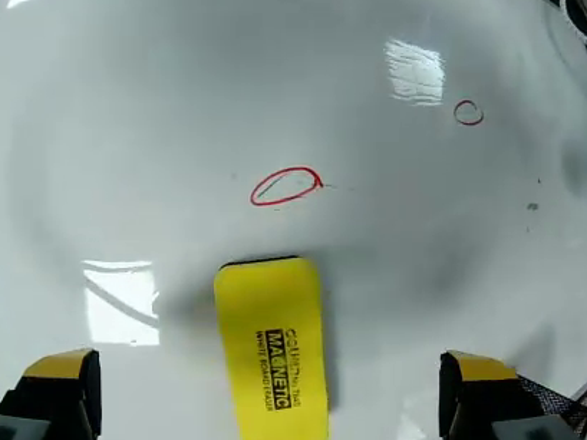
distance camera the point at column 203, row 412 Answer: about 15.1 centimetres
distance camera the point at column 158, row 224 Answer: about 15.5 centimetres
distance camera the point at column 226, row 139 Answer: about 16.4 centimetres
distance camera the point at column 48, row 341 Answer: about 13.7 centimetres
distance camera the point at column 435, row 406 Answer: about 17.5 centimetres
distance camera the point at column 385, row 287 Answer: about 17.2 centimetres
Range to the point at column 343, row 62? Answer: about 17.8 centimetres
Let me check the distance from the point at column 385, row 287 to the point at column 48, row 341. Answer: about 22.1 centimetres
